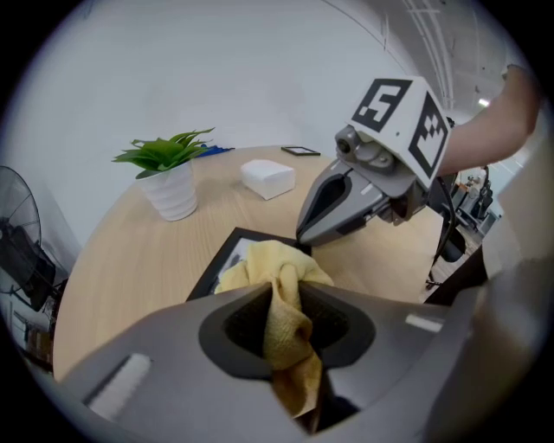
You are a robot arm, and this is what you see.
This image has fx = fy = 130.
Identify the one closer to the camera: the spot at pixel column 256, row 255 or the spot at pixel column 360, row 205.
It looks like the spot at pixel column 360, row 205 is nearer.
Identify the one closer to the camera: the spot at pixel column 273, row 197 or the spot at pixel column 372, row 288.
It looks like the spot at pixel column 372, row 288 is nearer.
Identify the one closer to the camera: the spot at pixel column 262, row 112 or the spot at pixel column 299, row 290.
It looks like the spot at pixel column 299, row 290 is nearer.
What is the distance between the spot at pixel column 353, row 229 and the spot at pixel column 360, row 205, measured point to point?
31 millimetres
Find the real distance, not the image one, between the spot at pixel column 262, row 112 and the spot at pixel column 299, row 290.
They're about 967 millimetres apart.
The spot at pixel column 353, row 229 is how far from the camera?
Somewhere near 126 millimetres.
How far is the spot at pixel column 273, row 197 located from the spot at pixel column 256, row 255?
They're about 172 millimetres apart.
